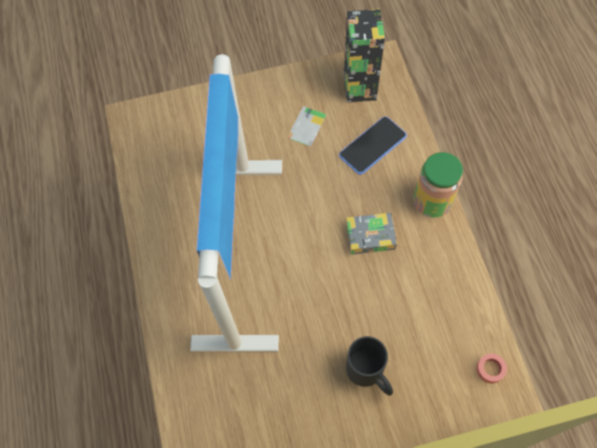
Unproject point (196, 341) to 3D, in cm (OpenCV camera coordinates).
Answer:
(-18.7, 21.4, 126.3)

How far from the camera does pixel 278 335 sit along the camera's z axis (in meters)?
1.268

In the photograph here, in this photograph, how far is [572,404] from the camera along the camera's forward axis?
36.67 inches

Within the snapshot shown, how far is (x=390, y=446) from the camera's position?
1.190 metres

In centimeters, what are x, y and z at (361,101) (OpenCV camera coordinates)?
(13.5, -26.4, 148.2)

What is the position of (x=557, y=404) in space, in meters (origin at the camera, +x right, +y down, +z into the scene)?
(0.728, 0.507, 1.939)

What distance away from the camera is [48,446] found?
6.317 feet

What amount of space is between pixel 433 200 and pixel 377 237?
0.127 meters

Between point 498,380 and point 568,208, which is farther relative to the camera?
point 568,208

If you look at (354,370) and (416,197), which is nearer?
(354,370)

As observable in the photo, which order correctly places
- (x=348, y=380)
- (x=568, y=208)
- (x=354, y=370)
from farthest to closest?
(x=568, y=208) → (x=348, y=380) → (x=354, y=370)

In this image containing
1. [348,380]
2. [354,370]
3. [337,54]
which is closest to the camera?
[354,370]

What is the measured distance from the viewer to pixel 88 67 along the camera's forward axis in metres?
2.464

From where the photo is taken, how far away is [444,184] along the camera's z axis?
1.243 metres

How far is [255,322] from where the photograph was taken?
1287 mm

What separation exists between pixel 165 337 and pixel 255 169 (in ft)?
1.250

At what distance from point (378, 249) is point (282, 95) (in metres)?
0.414

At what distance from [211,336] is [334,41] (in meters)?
1.522

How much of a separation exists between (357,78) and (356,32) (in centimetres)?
12.2

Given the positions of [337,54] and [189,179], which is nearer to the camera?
[189,179]

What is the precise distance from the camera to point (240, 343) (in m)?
1.245

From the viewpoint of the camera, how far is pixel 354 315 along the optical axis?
128.8cm

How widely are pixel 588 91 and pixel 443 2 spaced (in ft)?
2.004
